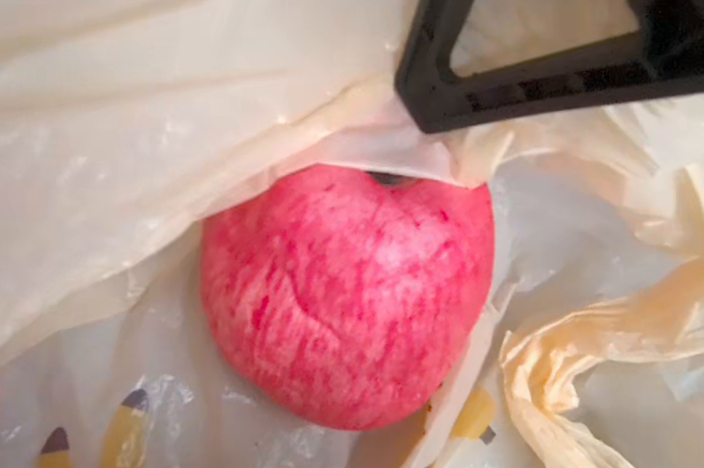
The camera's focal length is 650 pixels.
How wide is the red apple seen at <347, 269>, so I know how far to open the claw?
Approximately 2.5 inches.
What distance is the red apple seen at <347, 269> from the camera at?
Approximately 5.3 inches.
